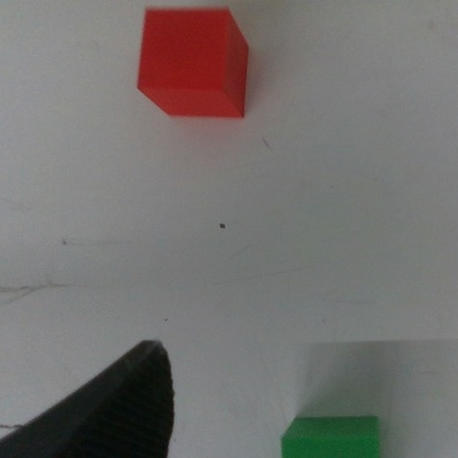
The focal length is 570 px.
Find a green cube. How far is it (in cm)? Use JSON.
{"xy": [327, 437], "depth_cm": 30.5}
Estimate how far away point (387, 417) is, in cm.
33.4
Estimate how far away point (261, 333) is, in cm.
34.8
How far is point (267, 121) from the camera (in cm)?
36.7
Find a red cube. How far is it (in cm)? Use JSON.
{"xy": [194, 43], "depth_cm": 32.8}
